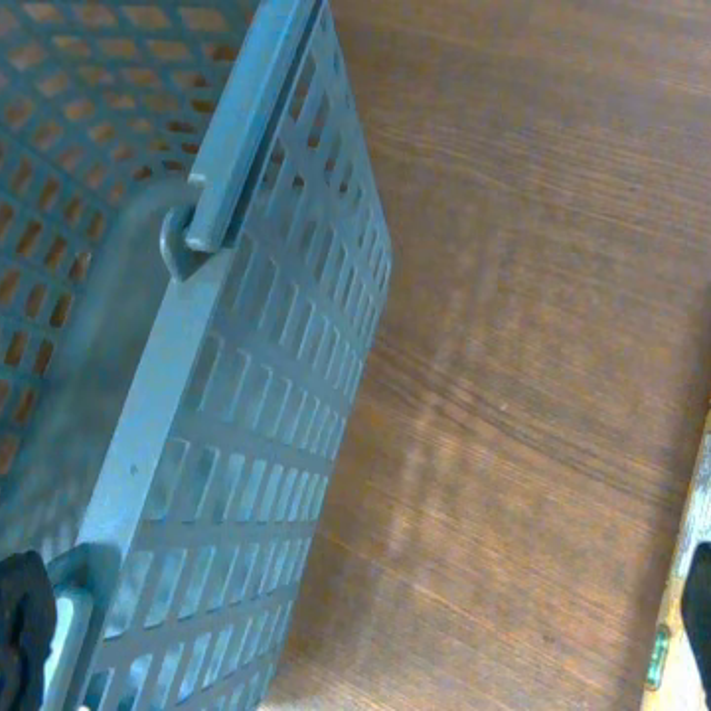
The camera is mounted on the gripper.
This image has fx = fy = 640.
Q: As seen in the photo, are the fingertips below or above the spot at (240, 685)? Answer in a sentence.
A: The fingertips appear above the spot at (240, 685) in the photo.
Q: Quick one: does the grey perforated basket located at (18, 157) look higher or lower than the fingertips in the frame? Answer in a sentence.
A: In the frame, the grey perforated basket located at (18, 157) appears higher than the fingertips.
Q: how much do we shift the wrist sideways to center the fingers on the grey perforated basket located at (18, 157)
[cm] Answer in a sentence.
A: For the fingers to line up with the grey perforated basket located at (18, 157), the hand should shift 22.0 cm to the left.
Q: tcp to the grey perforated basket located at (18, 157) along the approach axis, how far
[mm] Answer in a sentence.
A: Along the tool axis, the grey perforated basket located at (18, 157) sits beyond the tool tip by 337 mm.
